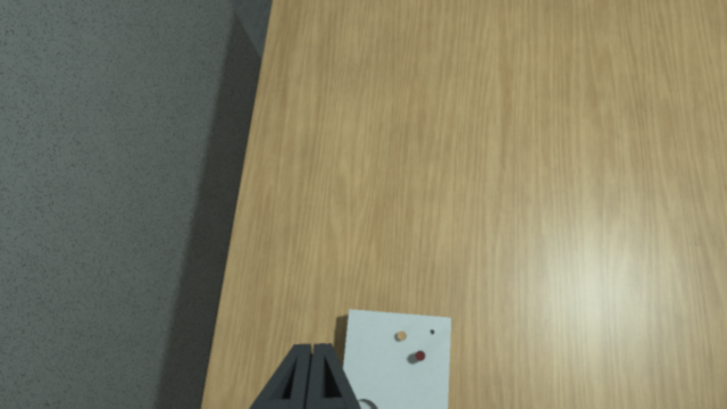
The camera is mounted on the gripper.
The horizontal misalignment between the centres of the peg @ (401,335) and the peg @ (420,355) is 23 mm.
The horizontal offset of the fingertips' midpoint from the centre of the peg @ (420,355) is 26 mm.
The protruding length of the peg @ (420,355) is 15 mm.
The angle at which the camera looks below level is 71°.
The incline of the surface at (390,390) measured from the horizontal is 0°.
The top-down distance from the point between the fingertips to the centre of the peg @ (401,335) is 25 mm.
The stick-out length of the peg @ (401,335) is 7 mm.
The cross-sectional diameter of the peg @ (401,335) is 8 mm.
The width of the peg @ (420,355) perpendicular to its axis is 8 mm.
